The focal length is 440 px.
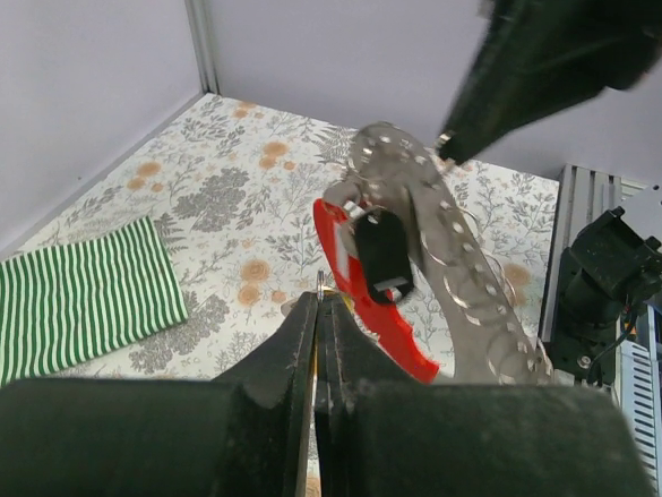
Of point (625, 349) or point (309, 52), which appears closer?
point (625, 349)

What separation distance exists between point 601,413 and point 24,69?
757 millimetres

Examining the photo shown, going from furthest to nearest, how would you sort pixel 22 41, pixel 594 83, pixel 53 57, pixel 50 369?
pixel 53 57
pixel 22 41
pixel 50 369
pixel 594 83

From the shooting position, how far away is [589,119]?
0.715m

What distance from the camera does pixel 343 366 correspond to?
0.274 feet

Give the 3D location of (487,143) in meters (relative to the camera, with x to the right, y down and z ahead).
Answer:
(0.055, -0.037, 0.155)

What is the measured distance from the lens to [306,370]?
8.5cm

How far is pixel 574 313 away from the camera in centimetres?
54.2

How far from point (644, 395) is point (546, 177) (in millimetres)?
439

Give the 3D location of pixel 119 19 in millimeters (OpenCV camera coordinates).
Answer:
(-347, -374, 709)

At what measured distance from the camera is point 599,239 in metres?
0.478

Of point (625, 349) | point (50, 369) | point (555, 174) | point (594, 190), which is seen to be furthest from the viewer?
point (555, 174)

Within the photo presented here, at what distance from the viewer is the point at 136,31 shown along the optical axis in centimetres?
74.8

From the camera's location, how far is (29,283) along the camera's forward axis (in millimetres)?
570

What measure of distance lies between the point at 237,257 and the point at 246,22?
1.623 ft

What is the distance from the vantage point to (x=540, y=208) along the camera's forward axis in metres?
0.697

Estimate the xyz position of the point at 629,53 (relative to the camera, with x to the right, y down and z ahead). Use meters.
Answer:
(0.113, -0.074, 0.166)

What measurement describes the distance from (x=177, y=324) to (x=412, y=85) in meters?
0.569

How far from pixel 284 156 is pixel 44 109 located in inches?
14.57

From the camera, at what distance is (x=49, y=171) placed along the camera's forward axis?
0.674m

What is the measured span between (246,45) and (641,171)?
0.755 meters

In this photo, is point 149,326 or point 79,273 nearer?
point 149,326

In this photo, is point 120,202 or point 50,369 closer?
point 50,369
